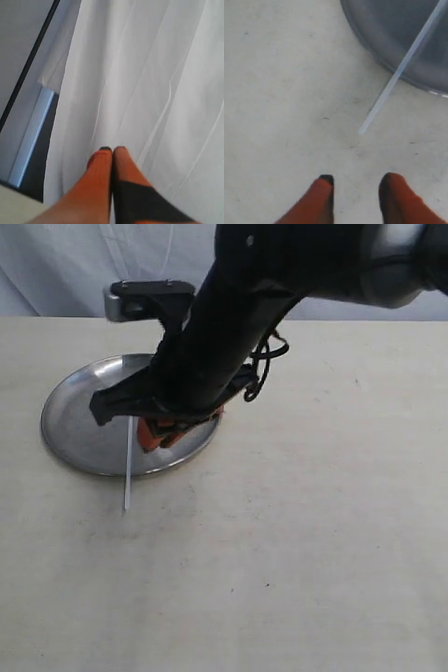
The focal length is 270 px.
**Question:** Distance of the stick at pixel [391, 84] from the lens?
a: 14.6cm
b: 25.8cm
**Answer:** b

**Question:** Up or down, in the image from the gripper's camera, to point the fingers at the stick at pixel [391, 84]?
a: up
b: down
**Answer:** a

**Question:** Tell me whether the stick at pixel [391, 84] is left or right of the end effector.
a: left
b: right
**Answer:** b

